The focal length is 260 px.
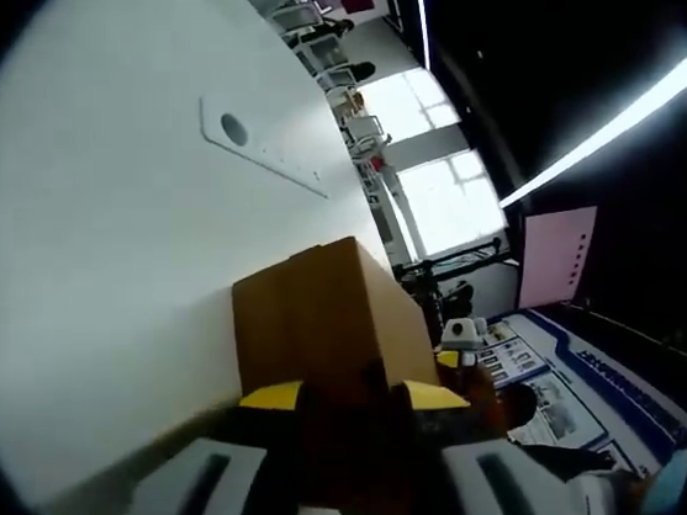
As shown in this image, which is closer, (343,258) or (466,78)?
(343,258)

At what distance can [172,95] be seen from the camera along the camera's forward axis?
0.463ft

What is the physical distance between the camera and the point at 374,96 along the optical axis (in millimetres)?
4643

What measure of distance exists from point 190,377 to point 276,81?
0.486 meters

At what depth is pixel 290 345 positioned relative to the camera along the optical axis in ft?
0.406

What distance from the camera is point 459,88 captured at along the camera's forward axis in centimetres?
375.3

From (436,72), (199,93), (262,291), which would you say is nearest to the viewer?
(262,291)

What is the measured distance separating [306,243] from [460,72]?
4.931 m

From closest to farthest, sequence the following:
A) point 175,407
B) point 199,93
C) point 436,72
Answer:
point 175,407 < point 199,93 < point 436,72

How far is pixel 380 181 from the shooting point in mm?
2265

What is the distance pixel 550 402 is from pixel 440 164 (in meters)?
4.366

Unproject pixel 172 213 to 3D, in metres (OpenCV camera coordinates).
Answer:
(-0.102, -0.027, 0.129)

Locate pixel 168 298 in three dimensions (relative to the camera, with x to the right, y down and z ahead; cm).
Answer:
(-9.1, 2.0, 11.1)

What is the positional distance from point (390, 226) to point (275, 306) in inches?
84.34

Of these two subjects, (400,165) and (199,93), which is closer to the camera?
(199,93)

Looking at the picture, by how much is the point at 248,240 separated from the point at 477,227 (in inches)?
196.29

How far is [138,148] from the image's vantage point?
10.9 centimetres

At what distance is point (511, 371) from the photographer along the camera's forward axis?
229.2 cm

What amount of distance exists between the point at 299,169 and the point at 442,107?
17.762ft

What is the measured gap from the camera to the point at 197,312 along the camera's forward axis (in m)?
0.127

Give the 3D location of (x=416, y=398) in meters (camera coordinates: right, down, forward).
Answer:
(0.029, 0.055, 0.088)

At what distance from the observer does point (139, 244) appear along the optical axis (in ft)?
0.336

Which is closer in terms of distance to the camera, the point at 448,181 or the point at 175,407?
the point at 175,407
